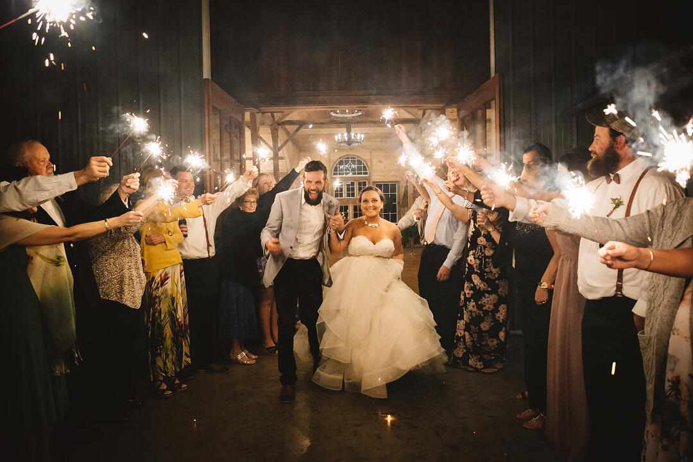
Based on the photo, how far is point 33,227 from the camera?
2219 mm

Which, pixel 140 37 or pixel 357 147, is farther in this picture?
pixel 357 147

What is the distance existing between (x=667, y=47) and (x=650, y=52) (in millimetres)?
189

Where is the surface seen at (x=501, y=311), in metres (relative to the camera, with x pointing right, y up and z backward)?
(1.41, -0.74, -3.88)

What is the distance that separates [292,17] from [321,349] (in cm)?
422

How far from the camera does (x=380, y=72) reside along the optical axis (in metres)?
5.50

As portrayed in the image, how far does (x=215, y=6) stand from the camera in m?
5.43

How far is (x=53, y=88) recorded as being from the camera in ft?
10.7

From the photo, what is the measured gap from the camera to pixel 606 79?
12.6 feet

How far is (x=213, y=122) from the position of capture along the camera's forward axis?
4816mm

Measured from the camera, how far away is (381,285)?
380cm

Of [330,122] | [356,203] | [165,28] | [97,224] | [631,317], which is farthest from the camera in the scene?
[356,203]

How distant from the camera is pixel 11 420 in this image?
2.19 m

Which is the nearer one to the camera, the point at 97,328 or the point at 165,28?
the point at 97,328

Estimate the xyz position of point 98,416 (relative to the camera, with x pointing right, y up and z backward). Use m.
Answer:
(-1.81, -1.35, -3.10)

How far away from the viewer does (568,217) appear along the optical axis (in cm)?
197

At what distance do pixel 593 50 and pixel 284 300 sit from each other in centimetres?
375

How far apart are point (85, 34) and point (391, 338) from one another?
11.8 ft

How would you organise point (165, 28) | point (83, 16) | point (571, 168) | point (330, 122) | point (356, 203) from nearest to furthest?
point (571, 168) → point (83, 16) → point (165, 28) → point (330, 122) → point (356, 203)

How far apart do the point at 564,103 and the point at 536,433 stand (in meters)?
3.27

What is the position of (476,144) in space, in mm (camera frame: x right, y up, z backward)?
(1583, 1059, -5176)

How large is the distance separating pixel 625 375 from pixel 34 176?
10.4 ft

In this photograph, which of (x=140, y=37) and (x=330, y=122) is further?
(x=330, y=122)
